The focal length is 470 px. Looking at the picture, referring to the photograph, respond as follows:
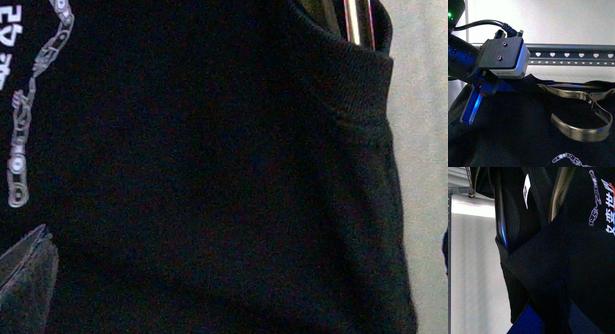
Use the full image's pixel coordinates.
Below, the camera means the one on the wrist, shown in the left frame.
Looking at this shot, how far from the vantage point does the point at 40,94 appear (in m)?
0.294

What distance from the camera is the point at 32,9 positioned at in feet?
0.946

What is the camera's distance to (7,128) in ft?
0.971

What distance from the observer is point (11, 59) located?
0.293m

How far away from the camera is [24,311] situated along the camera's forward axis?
0.088 metres

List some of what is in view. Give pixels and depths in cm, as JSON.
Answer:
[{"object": "printed chest", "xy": [0, 76], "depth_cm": 29.4}]

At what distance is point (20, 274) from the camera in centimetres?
8.6
